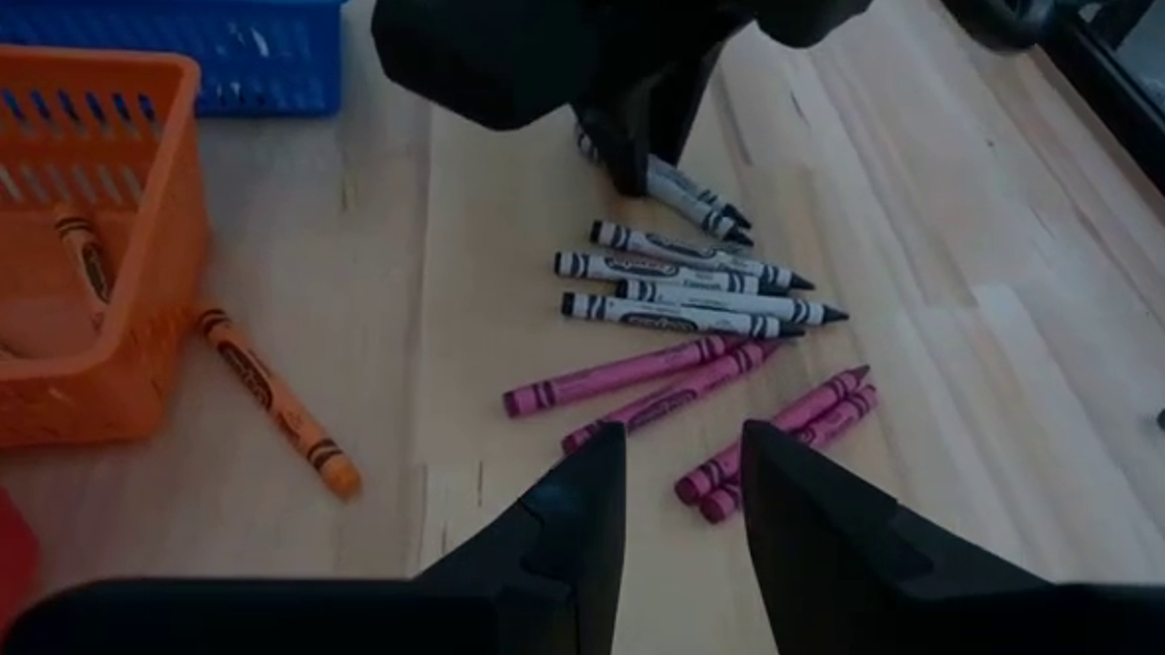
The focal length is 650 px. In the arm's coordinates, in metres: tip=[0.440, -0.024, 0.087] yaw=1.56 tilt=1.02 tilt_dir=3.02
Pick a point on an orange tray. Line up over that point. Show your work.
Orange tray: pixel (77, 237)
Going straight down, the gripper lands at: (597, 598)
Error right in the image ≈ -0.175 m
Error up in the image ≈ 0.098 m
Image right, in the arm's axes = (cos(yaw), sin(yaw)) = (cos(1.56), sin(1.56)) = (0.011, 1.000)
Image up, in the arm's axes = (-sin(yaw), cos(yaw)) = (-1.000, 0.011)
Move = error right · image right + error up · image up = -0.175 · (0.011, 1.000) + 0.098 · (-1.000, 0.011) = (-0.100, -0.174) m
Target = tip + move = (0.440, -0.024) + (-0.100, -0.174) = (0.340, -0.198) m
Length of the move = √((-0.100)² + (-0.174)²) = 0.201 m
Lined up to begin with (within 0.02 m)? 0.201 ≥ 0.02, so no
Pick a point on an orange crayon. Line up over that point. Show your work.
Orange crayon: pixel (279, 407)
Going straight down, the gripper lands at: (597, 598)
Error right in the image ≈ -0.099 m
Error up in the image ≈ 0.046 m
Image right, in the arm's axes = (cos(yaw), sin(yaw)) = (cos(1.56), sin(1.56)) = (0.011, 1.000)
Image up, in the arm's axes = (-sin(yaw), cos(yaw)) = (-1.000, 0.011)
Move = error right · image right + error up · image up = -0.099 · (0.011, 1.000) + 0.046 · (-1.000, 0.011) = (-0.047, -0.098) m
Target = tip + move = (0.440, -0.024) + (-0.047, -0.098) = (0.393, -0.122) m
Length of the move = √((-0.047)² + (-0.098)²) = 0.109 m
Lined up to begin with (within 0.02 m)? 0.109 ≥ 0.02, so no
